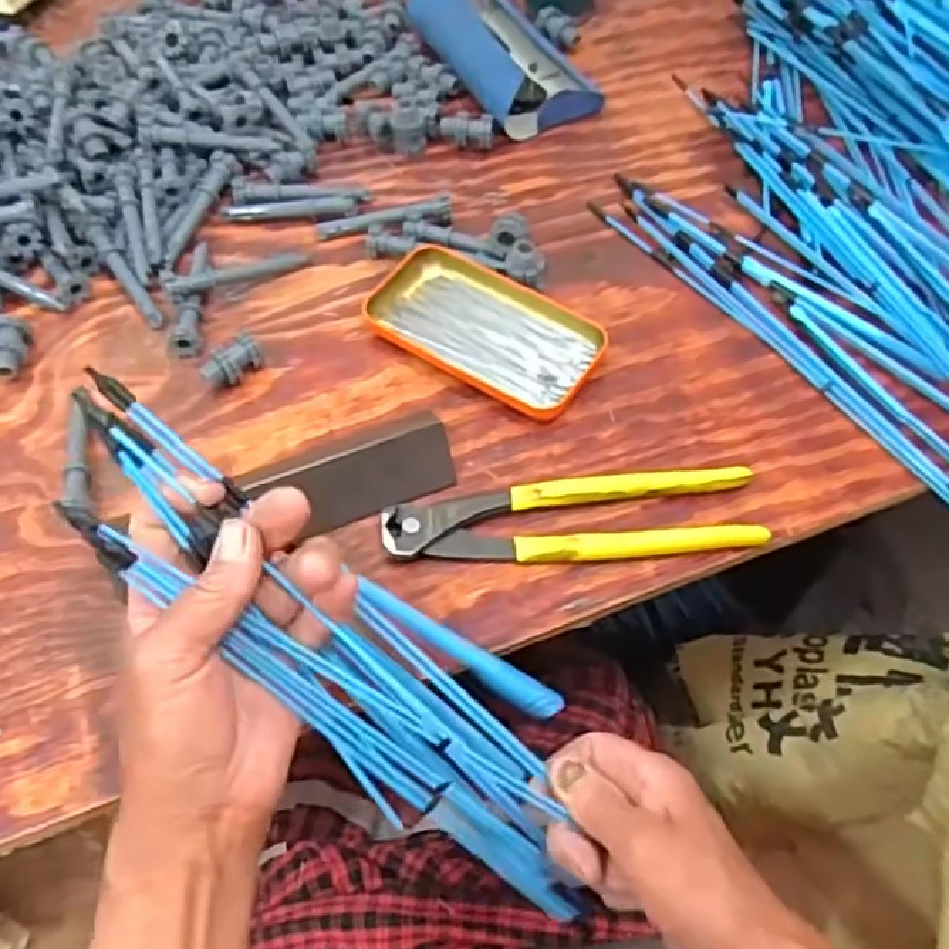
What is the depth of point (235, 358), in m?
0.508
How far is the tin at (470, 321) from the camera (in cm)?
52.7
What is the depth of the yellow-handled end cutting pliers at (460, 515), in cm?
45.7
